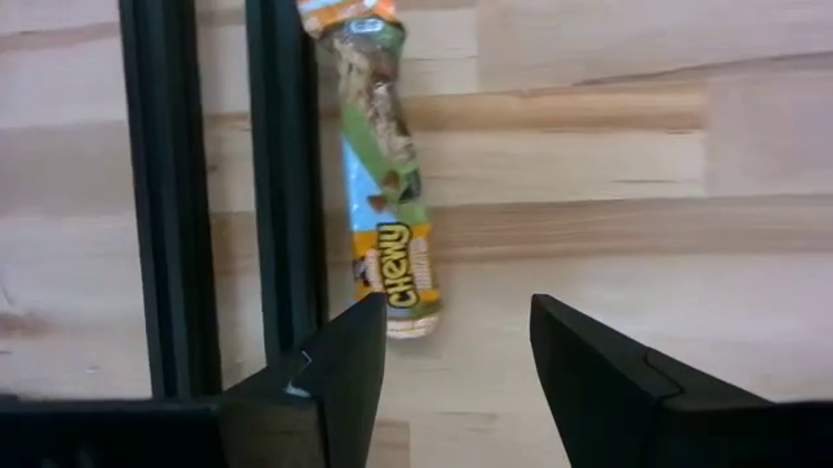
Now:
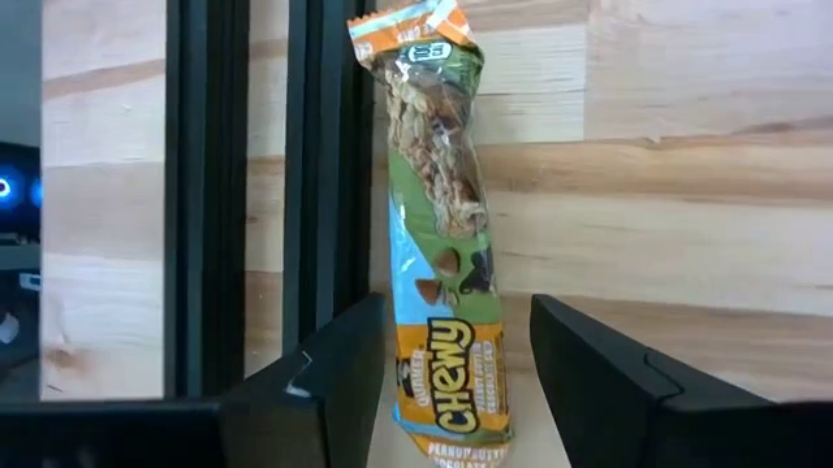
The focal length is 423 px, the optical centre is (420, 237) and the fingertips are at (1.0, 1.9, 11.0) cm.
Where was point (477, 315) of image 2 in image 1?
[412, 218]
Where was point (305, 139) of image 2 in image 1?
[267, 95]
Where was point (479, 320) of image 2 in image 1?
[414, 222]
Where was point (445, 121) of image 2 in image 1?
[382, 77]
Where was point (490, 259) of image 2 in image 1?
[418, 178]
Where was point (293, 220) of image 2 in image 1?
[262, 163]
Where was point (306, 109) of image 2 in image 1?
[266, 69]
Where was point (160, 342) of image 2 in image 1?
[139, 291]
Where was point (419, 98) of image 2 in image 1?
[362, 60]
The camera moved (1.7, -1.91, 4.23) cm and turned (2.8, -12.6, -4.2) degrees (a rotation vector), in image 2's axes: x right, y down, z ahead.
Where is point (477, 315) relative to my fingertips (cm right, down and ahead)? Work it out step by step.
In image 1: (412, 218)
Lens distortion: small
Without the rotation = (412, 218) rotated by (-2.8, 12.6, 4.2) degrees = (507, 241)
Parallax in y = 241 - 315 = -74 px
Pixels from centre = 241 - 237 = 4 px
Depth = (focal length × move down - pixels from centre × move ahead) / parallax = (423 × (-1.91) - 4 × 4.23) / (-74) = (-807.93 - 16.92) / (-74) = -824.85 / (-74) = 11.1 cm
Right of the camera = (x - centre x) × depth / focal length = (477 - 420) × 11.1 / 423 = 1.5 cm
Down from the camera = (y - centre y) × depth / focal length = (315 - 237) × 11.1 / 423 = 2.0 cm
From the fingertips = (right, down, depth) - fingertips = (1.5, 2.0, 11.1) - (1.0, 1.9, 11.0) = (0.5, 0.1, 0.1) cm
Is that point where the fingertips would close? yes
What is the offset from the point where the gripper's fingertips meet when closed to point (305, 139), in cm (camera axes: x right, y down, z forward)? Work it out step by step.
In image 1: (267, 95)
Lens distortion: small
Without the rotation = (267, 95) rotated by (-2.8, 12.6, 4.2) degrees = (377, 117)
Parallax in x = 377 - 305 = 72 px
Pixels from centre = 377 - 420 = -43 px
Depth = (focal length × move right - pixels from centre × move ahead) / parallax = (423 × 1.7 - (-43) × 4.23) / 72 = (719.1 - (-181.89)) / 72 = 900.99 / 72 = 12.5 cm
Right of the camera = (x - centre x) × depth / focal length = (305 - 420) × 12.5 / 423 = -3.4 cm
Down from the camera = (y - centre y) × depth / focal length = (139 - 237) × 12.5 / 423 = -2.9 cm
From the fingertips = (right, down, depth) - fingertips = (-3.4, -2.9, 12.5) - (1.0, 1.9, 11.0) = (-4.4, -4.8, 1.5) cm
Is that point where the fingertips would close? no
